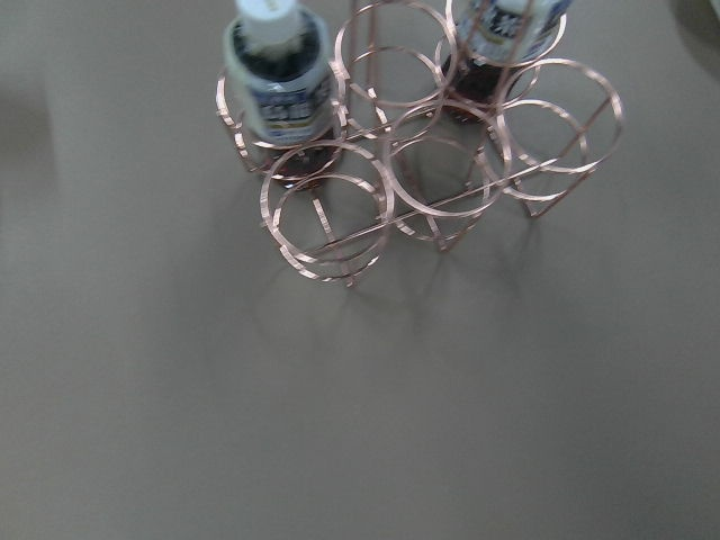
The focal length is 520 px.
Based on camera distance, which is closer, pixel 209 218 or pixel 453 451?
pixel 453 451

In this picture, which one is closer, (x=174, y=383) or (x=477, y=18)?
(x=477, y=18)

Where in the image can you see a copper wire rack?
(388,158)

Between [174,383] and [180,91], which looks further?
[180,91]

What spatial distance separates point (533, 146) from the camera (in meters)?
0.483

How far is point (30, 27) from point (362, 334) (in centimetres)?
43.0

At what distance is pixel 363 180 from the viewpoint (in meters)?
0.474

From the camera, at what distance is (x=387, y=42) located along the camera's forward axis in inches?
19.77

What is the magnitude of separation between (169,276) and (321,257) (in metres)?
0.132

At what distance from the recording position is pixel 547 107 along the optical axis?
1.613ft

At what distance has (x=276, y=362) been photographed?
439mm

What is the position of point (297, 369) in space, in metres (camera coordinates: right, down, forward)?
(-0.053, 0.081, 0.438)

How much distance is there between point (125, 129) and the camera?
0.477 m

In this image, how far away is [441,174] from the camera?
47.7 cm

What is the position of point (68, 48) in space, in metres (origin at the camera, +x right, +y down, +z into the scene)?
(-0.276, -0.212, 0.492)

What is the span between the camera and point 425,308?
451 mm

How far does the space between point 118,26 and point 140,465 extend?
401 mm

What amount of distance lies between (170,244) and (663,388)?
439 millimetres
